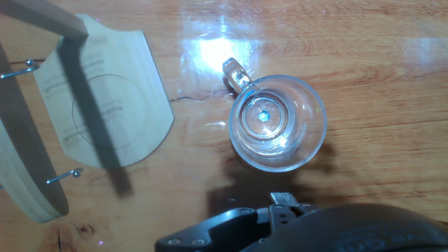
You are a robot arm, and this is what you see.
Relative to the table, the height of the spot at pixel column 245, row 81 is 101 millimetres.
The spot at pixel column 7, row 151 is 225 millimetres above the table.
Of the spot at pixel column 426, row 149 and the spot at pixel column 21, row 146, the spot at pixel column 21, row 146 is higher.
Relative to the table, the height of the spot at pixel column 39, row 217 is 208 millimetres.
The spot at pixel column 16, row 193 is 219 millimetres above the table.
